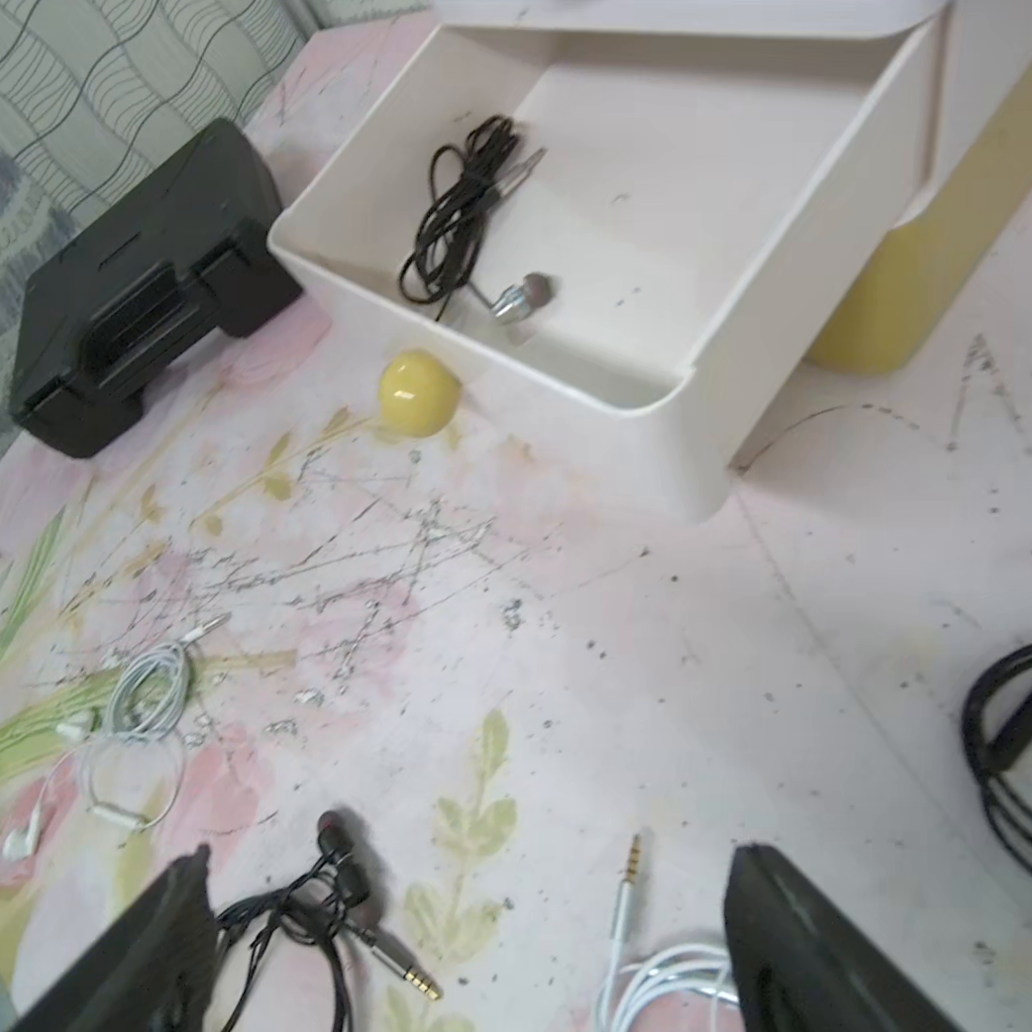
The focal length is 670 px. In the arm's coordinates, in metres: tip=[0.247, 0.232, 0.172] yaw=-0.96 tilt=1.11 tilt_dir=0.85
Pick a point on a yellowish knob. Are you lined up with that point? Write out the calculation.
Yellowish knob: pixel (419, 389)
Going straight down, the gripper lands at: (675, 943)
Offset right in the image ~ -0.041 m
Offset up in the image ~ 0.144 m
Image right, in the arm's axes = (cos(yaw), sin(yaw)) = (cos(-0.96), sin(-0.96)) = (0.574, -0.819)
Image up, in the arm's axes = (-sin(yaw), cos(yaw)) = (0.819, 0.574)
Move = offset right * image right + offset up * image up = -0.041 * (0.574, -0.819) + 0.144 * (0.819, 0.574) = (0.094, 0.116) m
New position = tip + move = (0.247, 0.232) + (0.094, 0.116) = (0.341, 0.348) m
Length of the move = sqrt(0.094**2 + 0.116**2) = 0.149 m
Lined up (within 0.02 m)? 0.149 >= 0.02, so no
